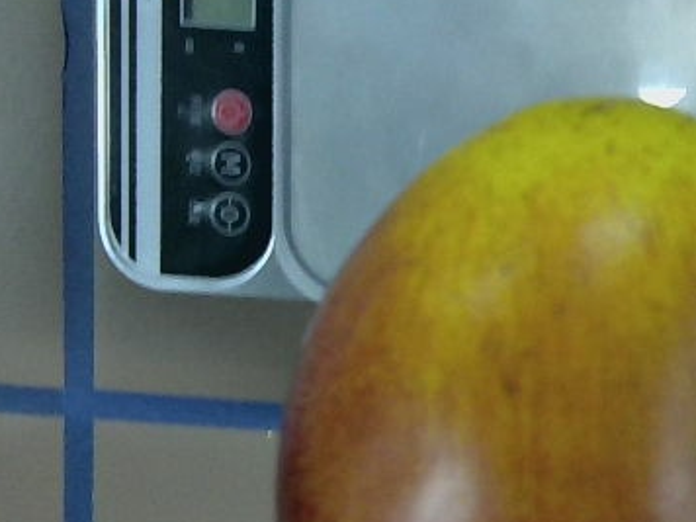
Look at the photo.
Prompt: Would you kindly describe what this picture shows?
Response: A large yellow and reddish fruit that looks like a mango is seen close up in front of a silver digital scale with a black button panel, on a greyish-brown surface marked with blue lines.

Prompt: Guess how far the spot at pixel 239,325 is from the lens. (Unit: millimeters)
Response: 289 millimetres

Prompt: depth check: the spot at pixel 374,478 beyond the spot at pixel 43,474? (yes/no)
Response: No

Prompt: Depth of the spot at pixel 446,200 from the viewer in millimeters?
Response: 124 millimetres

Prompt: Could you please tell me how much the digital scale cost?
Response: The photo can't show its price.

Prompt: Pick the farther one: the mango @ 546,399 or the spot at pixel 26,77.
Response: The spot at pixel 26,77

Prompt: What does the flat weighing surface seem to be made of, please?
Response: Metal, by the look of it.

